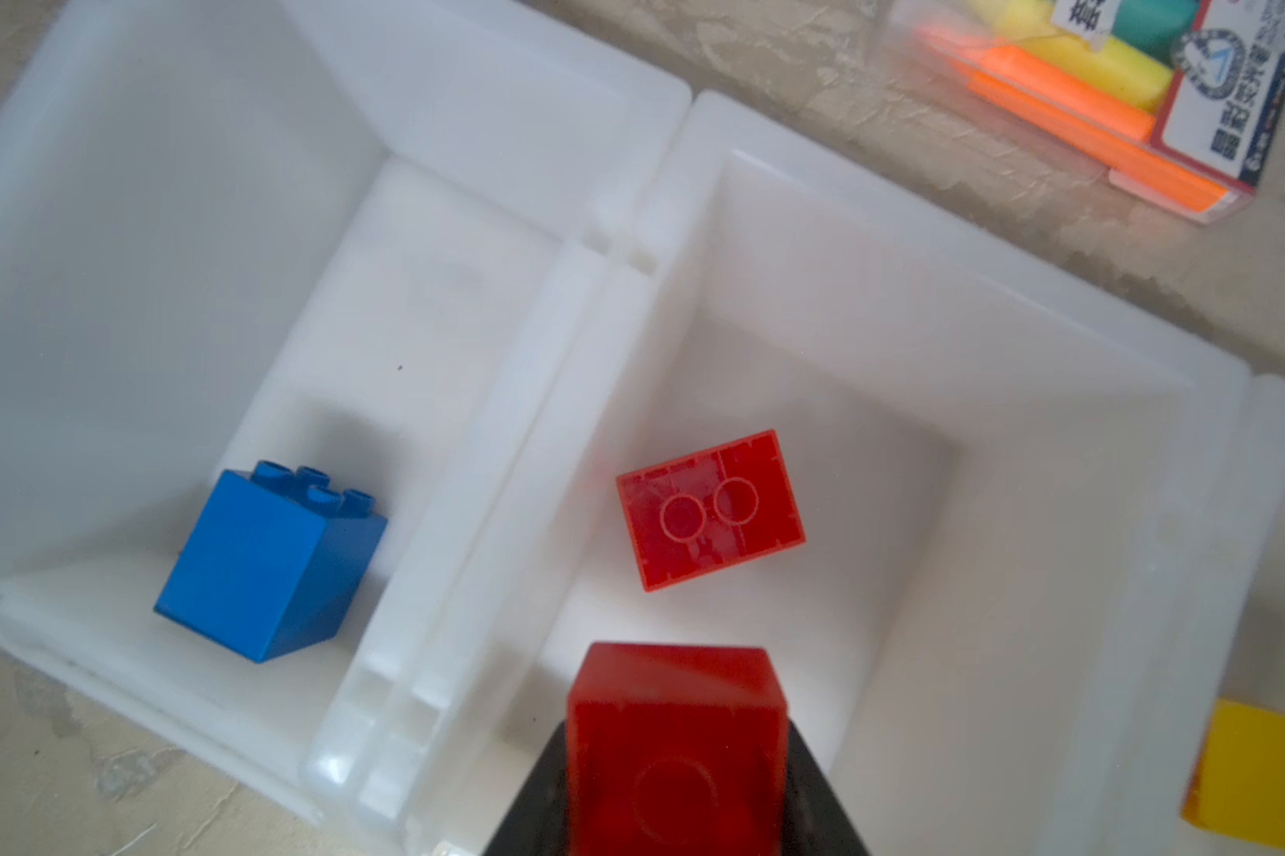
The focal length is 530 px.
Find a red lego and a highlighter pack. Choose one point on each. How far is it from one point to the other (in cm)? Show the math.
Red lego: at (675, 725), depth ~ 7.2 cm
Highlighter pack: at (1160, 82), depth ~ 17.8 cm
Difference across the image ~ 22.5 cm
Depth difference = 17.8 - 7.2 = 10.6 cm
Straight-line distance = sqrt(difference across the image**2 + depth difference**2) = sqrt(22.5**2 + 10.6**2) = 24.9 cm
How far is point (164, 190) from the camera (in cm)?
12.6
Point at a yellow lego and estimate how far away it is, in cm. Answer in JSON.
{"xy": [1269, 783], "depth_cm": 13.7}
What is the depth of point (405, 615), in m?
0.09
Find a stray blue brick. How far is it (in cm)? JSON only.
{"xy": [266, 576], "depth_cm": 13.8}
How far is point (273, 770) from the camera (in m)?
0.13
